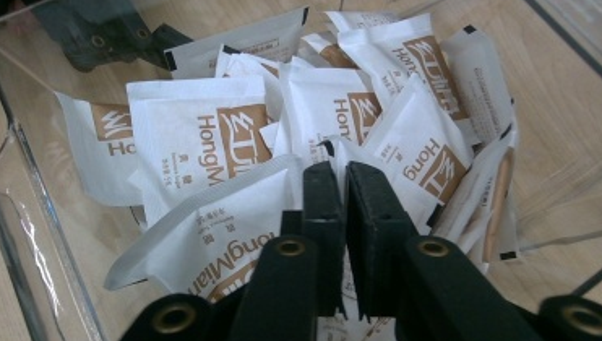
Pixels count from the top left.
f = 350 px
i need the depth for the spot at (137, 101)
Roughly is fine. 13 cm
i need the depth for the spot at (224, 23)
Roughly is fine. 23 cm
i need the depth for the sachet @ (213, 218)
Roughly is fine. 11 cm
i need the depth for the spot at (573, 2)
Roughly is fine. 24 cm
i need the depth for the spot at (533, 306)
Roughly is fine. 17 cm
i need the depth for the spot at (112, 246)
Roughly is fine. 11 cm
